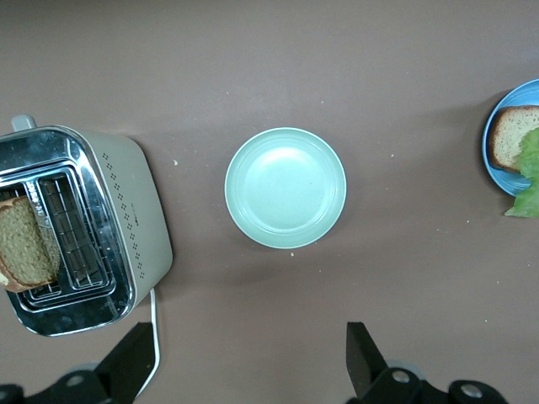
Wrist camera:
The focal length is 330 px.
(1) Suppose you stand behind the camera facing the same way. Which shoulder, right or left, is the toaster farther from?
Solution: right
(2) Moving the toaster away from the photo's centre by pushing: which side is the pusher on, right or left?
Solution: right
